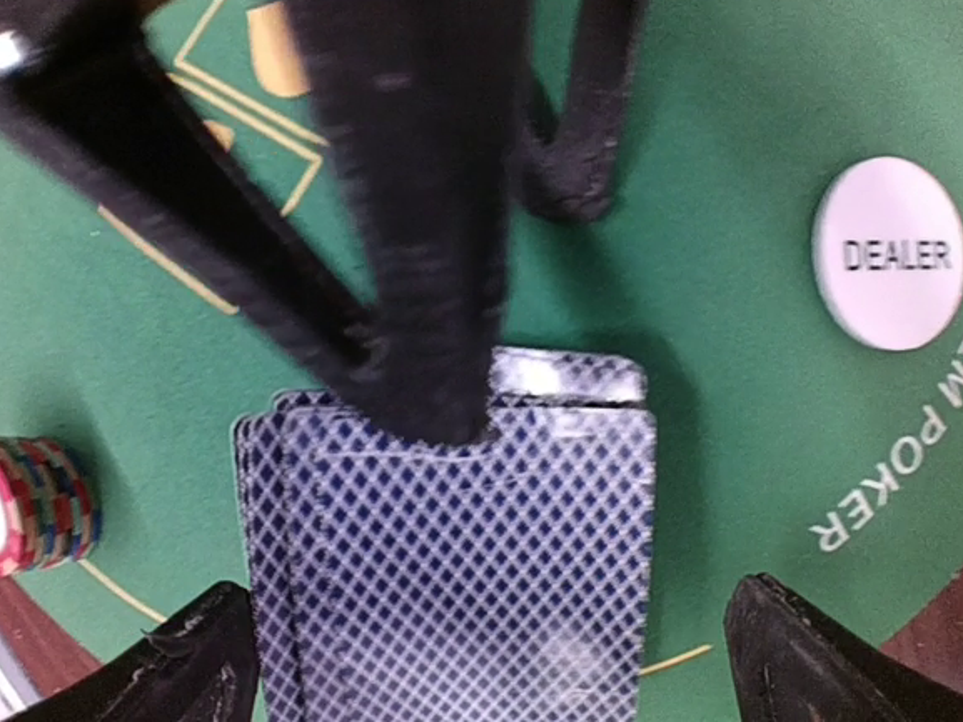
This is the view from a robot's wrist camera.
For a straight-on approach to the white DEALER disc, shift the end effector 95 millimetres right and 57 millimetres up.
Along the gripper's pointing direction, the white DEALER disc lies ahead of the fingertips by 45 millimetres.
